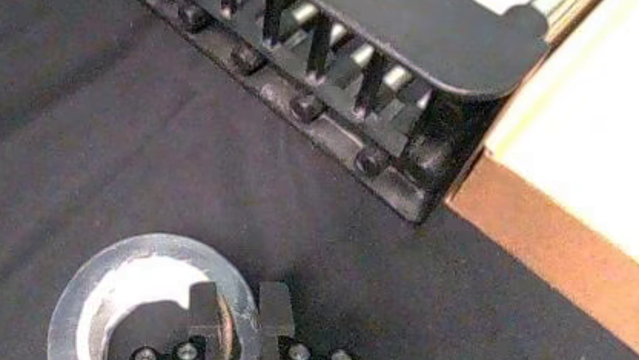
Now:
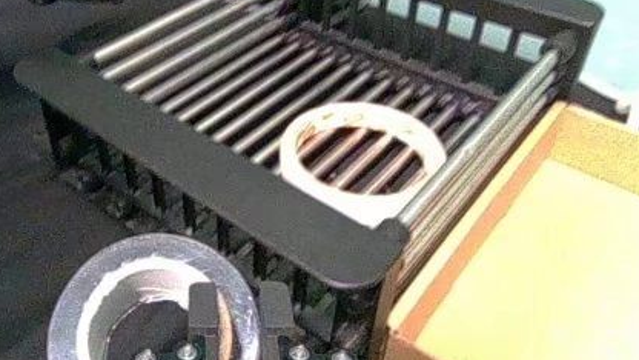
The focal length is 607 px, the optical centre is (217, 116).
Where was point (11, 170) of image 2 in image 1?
out of view
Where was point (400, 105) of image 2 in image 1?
out of view
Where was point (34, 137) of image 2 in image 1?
out of view
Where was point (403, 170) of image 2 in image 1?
out of view
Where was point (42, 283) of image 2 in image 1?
[43, 65]
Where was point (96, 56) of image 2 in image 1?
out of view
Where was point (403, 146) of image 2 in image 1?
out of view
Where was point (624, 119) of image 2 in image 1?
out of view
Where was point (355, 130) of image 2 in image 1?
out of view
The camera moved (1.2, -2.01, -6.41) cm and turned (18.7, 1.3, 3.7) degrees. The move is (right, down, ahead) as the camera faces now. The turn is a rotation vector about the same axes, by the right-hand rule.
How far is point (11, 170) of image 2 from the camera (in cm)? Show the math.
Same point in image 1: out of view, so can't triangulate
Estimated depth ≈ 38.4 cm
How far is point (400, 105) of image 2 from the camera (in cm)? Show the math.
Same point in image 1: out of view, so can't triangulate
Estimated depth ≈ 40.3 cm
